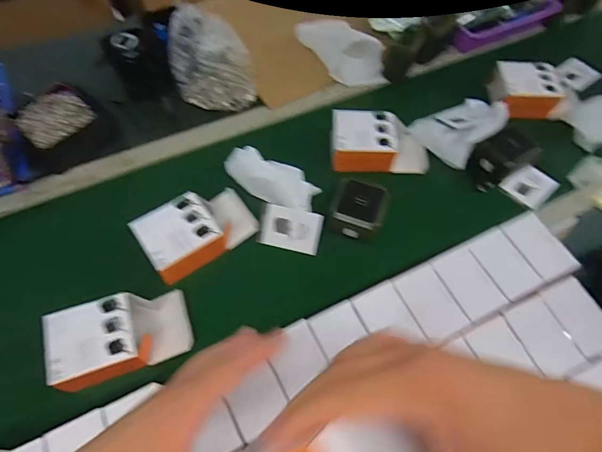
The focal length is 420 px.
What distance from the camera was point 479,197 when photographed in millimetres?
793

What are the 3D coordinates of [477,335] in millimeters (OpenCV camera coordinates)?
(226, 140, 533)

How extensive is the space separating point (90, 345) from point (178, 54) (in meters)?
0.594

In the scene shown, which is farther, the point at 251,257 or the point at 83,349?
the point at 251,257

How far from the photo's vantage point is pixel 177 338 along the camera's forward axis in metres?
0.606

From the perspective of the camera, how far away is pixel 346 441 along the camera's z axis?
0.657 ft

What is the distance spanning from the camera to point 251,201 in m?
0.726

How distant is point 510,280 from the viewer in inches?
22.60

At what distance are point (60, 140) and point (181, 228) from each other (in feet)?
0.967

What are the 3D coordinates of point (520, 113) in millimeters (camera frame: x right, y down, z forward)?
(496, -253, 939)

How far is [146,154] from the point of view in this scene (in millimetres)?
803

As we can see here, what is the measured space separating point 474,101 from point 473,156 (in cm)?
15.2

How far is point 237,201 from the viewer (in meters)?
0.731

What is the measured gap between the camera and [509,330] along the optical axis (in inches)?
21.07

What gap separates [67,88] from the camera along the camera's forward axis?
795 millimetres

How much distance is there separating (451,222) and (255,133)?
1.379 ft

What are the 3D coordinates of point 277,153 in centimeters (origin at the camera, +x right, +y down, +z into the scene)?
(-4.6, -14.1, 81.4)

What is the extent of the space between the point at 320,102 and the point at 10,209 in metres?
0.628

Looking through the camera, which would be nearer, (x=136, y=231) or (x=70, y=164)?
(x=136, y=231)

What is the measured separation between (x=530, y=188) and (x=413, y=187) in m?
0.222

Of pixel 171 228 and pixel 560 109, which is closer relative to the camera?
pixel 171 228

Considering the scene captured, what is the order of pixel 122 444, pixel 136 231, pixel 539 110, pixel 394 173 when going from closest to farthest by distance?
pixel 122 444 < pixel 136 231 < pixel 394 173 < pixel 539 110

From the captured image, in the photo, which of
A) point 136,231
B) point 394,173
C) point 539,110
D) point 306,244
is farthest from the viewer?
point 539,110
